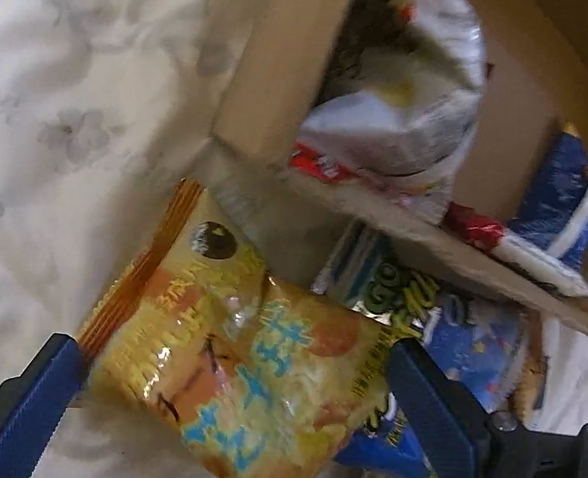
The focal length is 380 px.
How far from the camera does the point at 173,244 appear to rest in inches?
4.54

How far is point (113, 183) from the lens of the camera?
0.397ft

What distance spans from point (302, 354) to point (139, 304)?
0.167 ft

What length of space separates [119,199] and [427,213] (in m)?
0.136

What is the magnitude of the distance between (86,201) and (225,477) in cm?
10.0

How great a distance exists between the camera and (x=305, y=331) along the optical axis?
0.111 metres

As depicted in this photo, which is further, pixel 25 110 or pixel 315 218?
pixel 315 218

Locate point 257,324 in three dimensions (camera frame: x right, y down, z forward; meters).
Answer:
(-0.011, 0.026, 0.112)

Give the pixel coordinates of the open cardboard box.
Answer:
[280,23]

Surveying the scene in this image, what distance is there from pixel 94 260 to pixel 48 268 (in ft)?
0.056

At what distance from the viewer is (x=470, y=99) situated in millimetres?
90

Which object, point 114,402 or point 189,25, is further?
point 189,25

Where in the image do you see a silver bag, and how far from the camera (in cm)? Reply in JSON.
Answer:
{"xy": [404, 103], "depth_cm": 9.2}

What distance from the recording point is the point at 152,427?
0.403 feet

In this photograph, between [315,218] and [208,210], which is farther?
[315,218]

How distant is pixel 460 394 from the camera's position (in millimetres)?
82

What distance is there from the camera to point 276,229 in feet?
0.499

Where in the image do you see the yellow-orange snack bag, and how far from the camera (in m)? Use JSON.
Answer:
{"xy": [243, 375], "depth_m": 0.099}

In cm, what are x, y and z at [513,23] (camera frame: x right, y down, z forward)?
(14.3, -12.9, 17.9)

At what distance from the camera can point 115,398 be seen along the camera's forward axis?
104 mm

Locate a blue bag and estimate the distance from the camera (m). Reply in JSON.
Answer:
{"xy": [558, 189], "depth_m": 0.200}
